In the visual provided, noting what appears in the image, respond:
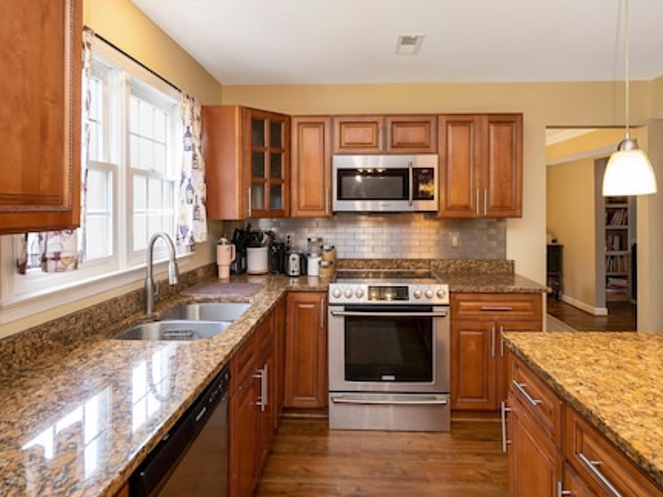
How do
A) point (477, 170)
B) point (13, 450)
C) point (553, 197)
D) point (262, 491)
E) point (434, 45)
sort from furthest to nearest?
point (553, 197), point (477, 170), point (434, 45), point (262, 491), point (13, 450)

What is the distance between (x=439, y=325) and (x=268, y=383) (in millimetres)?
1198

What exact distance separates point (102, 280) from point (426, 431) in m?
2.20

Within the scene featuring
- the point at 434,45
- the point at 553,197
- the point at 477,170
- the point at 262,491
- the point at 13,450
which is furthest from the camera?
the point at 553,197

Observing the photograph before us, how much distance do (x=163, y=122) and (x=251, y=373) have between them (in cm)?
176

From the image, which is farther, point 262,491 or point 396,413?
point 396,413

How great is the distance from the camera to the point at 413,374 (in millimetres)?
3035

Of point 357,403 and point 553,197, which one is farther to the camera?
point 553,197

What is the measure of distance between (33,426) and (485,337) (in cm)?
265

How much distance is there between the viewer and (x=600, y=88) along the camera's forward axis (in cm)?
353

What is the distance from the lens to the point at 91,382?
1395mm

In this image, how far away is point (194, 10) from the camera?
7.85 feet

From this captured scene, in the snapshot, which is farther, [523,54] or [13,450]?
[523,54]

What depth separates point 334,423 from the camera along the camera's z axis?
10.0ft

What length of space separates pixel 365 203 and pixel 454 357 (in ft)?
4.22

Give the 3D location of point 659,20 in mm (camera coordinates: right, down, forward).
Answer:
(1834, -1274, 2439)

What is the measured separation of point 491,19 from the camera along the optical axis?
2.45 metres

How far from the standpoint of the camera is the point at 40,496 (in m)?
0.83

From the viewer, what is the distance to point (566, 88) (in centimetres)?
356

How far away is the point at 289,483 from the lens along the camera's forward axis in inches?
94.2

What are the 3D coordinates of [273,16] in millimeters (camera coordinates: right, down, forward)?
(-321, -1284, 2451)

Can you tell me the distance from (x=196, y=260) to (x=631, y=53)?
330cm

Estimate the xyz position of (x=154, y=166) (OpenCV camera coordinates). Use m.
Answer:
(-1.09, -0.51, 2.77)
